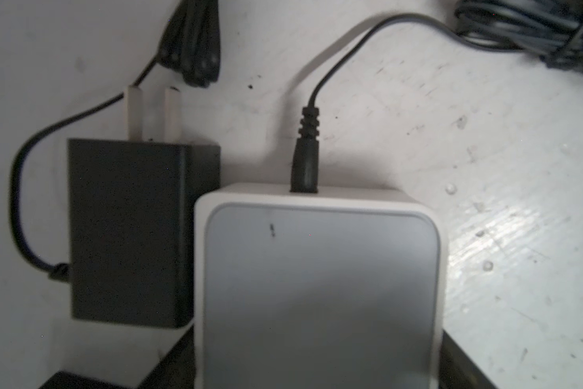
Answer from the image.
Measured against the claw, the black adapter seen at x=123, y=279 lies left.
